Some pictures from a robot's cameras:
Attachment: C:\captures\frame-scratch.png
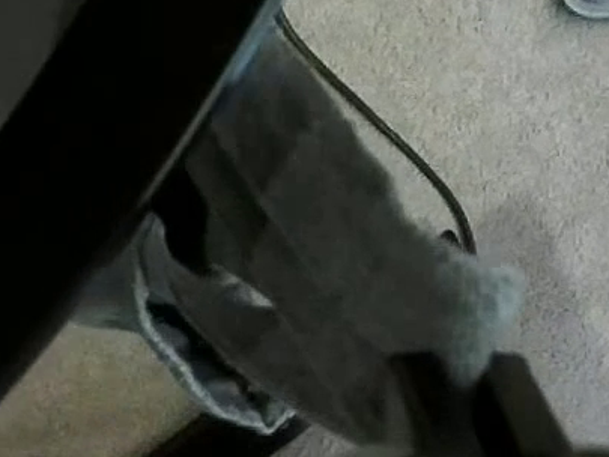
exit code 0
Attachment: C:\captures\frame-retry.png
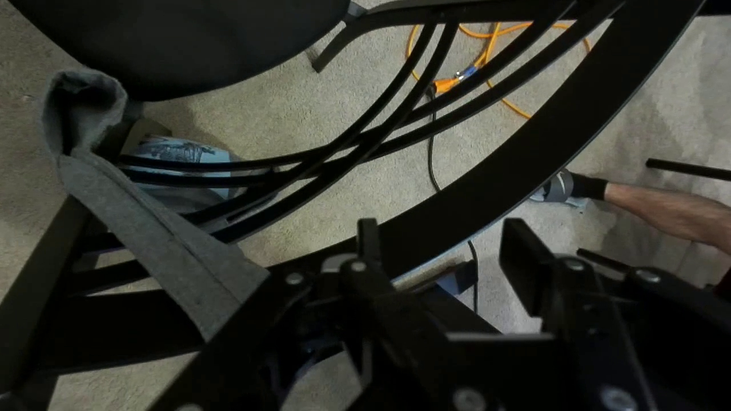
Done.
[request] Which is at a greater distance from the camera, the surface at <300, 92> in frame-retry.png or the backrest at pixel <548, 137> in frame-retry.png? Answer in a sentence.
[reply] The surface at <300, 92> in frame-retry.png is the more distant one.
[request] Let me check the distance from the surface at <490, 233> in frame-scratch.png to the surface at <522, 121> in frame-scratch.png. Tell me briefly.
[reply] Roughly 0.14 m.
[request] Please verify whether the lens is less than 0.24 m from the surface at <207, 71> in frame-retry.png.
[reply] No.
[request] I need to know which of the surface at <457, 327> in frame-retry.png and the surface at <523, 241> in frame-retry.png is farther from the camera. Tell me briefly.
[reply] Probably the surface at <457, 327> in frame-retry.png.
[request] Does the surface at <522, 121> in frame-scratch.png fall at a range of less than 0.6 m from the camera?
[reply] No.
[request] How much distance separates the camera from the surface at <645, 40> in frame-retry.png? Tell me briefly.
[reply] About 0.27 m from the camera.
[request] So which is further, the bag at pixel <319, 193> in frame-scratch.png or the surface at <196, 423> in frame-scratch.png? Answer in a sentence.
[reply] That would be the surface at <196, 423> in frame-scratch.png.
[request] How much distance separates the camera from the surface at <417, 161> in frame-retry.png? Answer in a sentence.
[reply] Its depth is about 1.30 m.
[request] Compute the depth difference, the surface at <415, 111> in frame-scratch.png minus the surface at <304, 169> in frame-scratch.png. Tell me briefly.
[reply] Estimated 1.11 m.
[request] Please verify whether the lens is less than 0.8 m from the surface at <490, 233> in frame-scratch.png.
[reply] No.
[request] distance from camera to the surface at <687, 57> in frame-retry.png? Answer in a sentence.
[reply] That's 1.60 m.
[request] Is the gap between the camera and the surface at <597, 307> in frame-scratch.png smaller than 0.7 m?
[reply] No.
